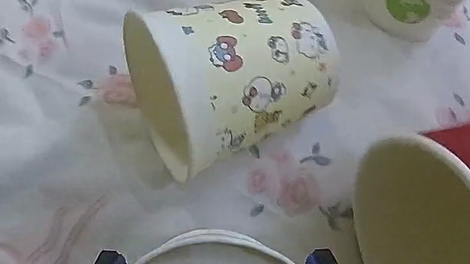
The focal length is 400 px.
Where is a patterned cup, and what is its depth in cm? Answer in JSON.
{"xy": [222, 75], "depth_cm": 12.7}
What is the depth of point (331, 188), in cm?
17.3
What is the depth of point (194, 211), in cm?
17.2
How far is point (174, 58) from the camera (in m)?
0.120
